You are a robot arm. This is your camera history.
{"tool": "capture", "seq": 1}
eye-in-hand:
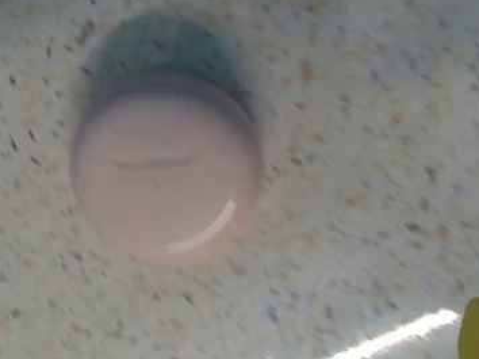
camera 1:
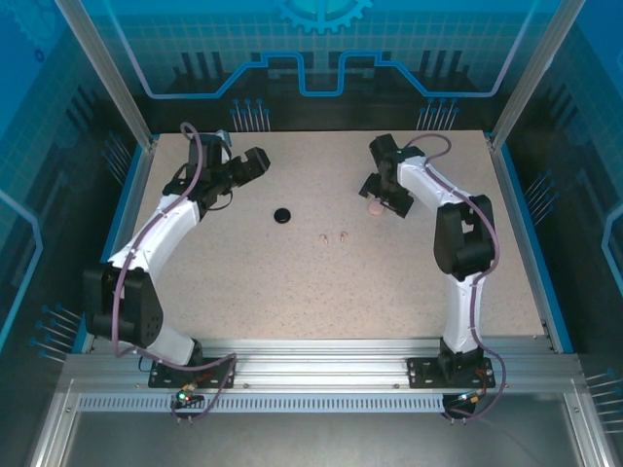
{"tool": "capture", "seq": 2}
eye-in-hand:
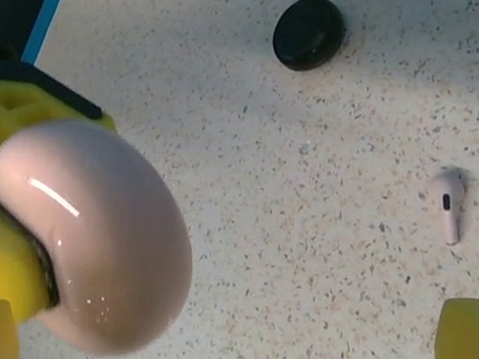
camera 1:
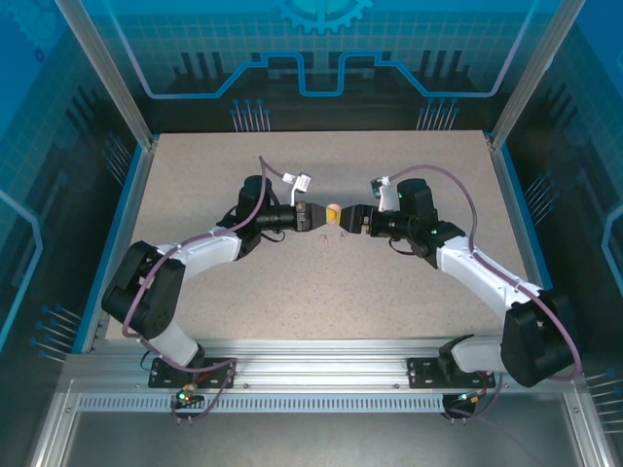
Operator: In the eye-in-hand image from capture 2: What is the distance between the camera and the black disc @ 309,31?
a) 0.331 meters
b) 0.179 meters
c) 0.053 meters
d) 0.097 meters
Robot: a)
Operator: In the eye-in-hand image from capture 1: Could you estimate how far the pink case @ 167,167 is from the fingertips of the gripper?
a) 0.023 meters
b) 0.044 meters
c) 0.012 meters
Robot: b)
